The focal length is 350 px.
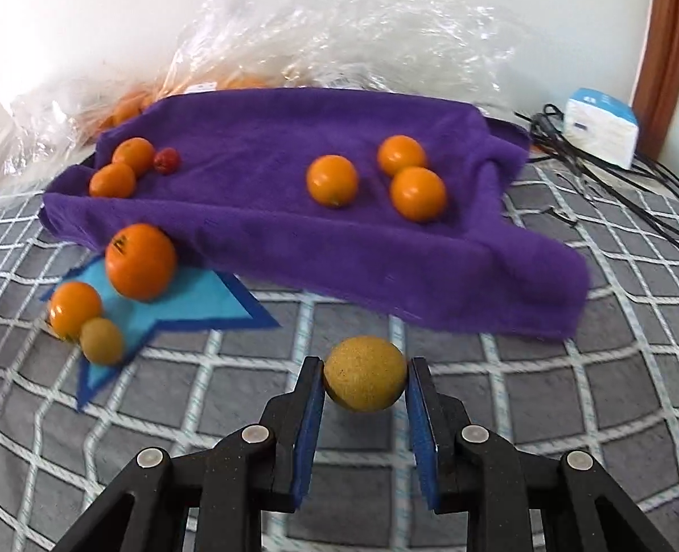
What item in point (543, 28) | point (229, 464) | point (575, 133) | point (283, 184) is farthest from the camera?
point (543, 28)

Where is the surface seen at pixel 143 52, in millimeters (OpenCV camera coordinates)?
(-309, -340, 395)

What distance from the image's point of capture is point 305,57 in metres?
0.359

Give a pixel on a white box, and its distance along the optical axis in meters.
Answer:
(603,125), 0.267 meters

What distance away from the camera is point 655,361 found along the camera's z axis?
0.366 feet

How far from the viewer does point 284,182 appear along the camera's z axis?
9.31 inches

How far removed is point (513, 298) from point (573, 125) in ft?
0.948

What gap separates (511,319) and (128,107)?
0.488 m

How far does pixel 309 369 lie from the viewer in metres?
0.106

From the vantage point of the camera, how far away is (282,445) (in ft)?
0.242

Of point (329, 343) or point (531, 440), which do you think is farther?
point (329, 343)

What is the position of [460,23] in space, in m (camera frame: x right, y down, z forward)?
(0.119, -0.261, 0.276)

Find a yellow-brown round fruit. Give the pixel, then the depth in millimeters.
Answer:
[365,381], 102 millimeters

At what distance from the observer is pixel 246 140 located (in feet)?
0.955

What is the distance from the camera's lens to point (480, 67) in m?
0.323

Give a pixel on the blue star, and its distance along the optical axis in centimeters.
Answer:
(176, 307), 17.0 centimeters

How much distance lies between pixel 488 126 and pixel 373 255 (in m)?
0.179

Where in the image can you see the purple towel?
(301, 210)

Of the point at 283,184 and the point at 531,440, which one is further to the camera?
the point at 283,184

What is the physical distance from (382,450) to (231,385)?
0.068 metres

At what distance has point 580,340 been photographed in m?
0.138

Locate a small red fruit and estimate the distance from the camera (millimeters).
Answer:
[167,160], 249 millimeters
